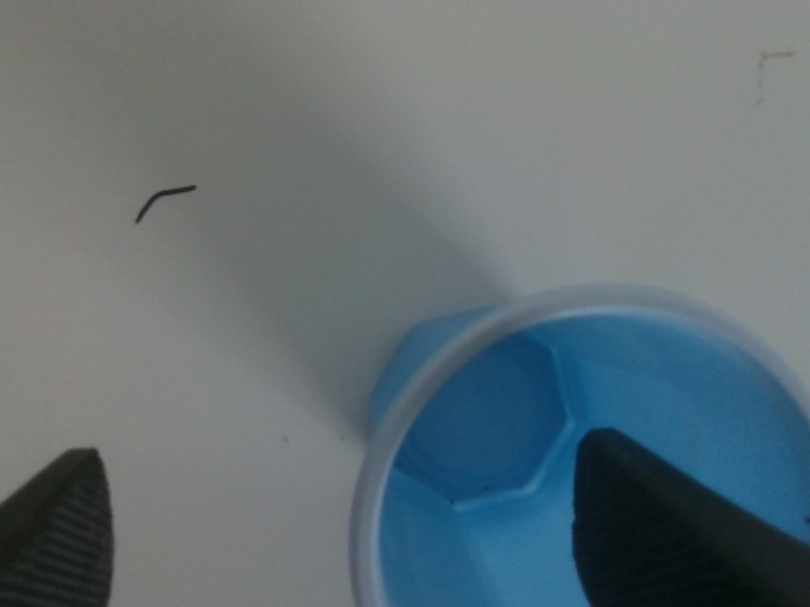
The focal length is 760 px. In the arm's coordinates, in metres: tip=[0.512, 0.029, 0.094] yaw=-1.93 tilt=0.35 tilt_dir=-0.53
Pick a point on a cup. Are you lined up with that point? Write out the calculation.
Cup: at (491, 418)
Going straight down, the gripper lands at: (328, 414)
Offset right in the picture ~ 0.039 m
Offset up in the picture ~ -0.002 m
Picture right, in the arm's axes = (cos(yaw), sin(yaw)) = (cos(-1.93), sin(-1.93)) = (-0.352, -0.936)
Picture up, in the arm's axes = (-sin(yaw), cos(yaw)) = (0.936, -0.352)
Move = offset right * picture right + offset up * picture up = 0.039 * (-0.352, -0.936) + (-0.002) * (0.936, -0.352) = (-0.016, -0.036) m
Goal = tip + move = (0.512, 0.029) + (-0.016, -0.036) = (0.496, -0.007) m
Length of the move = sqrt((-0.016)**2 + (-0.036)**2) = 0.039 m
Lined up (within 0.02 m)? 0.039 >= 0.02, so no
